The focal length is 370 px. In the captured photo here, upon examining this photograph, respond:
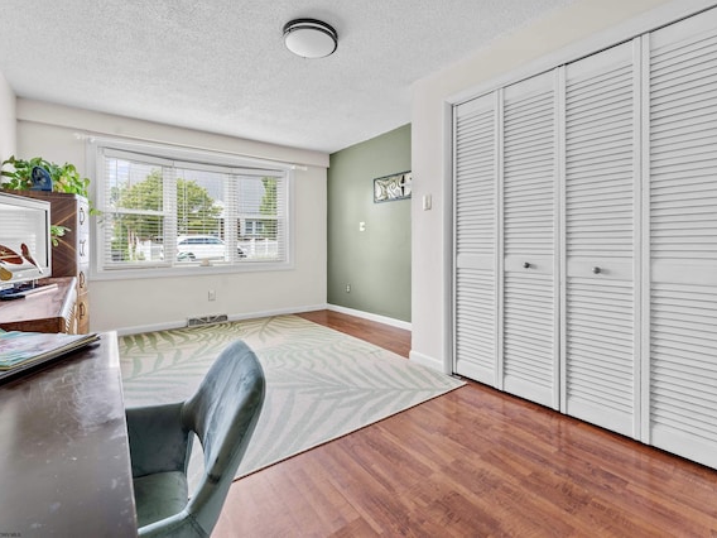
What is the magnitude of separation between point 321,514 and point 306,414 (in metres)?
0.85

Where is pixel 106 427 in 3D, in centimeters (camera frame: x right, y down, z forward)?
(-44, 28, 66)

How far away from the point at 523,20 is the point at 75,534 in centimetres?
286

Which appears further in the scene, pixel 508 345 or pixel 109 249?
pixel 109 249

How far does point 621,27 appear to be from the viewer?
1.86 meters

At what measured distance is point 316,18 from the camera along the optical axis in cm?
222

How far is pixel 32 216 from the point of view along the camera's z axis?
7.00 feet

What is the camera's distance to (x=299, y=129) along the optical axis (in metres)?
4.35

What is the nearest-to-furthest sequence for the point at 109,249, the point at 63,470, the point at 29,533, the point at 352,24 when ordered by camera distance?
the point at 29,533 → the point at 63,470 → the point at 352,24 → the point at 109,249

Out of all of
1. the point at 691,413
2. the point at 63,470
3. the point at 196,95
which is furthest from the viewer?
the point at 196,95

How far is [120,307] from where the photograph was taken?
13.6 feet

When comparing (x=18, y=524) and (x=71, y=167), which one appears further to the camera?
(x=71, y=167)

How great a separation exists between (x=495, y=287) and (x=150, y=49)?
9.53ft

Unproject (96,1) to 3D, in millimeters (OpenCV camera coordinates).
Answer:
(-1459, -1492, 2094)

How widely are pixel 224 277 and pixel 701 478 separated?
4.72 meters

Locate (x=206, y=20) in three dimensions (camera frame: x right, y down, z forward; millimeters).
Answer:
(-919, -1506, 2254)

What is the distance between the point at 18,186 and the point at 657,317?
4297mm

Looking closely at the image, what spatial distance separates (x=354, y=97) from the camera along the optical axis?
341 centimetres

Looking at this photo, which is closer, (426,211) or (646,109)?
(646,109)

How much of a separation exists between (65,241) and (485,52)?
3334 mm

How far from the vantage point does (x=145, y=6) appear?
6.99 ft

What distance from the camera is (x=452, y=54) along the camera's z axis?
2592 millimetres

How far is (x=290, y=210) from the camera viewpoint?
535 centimetres
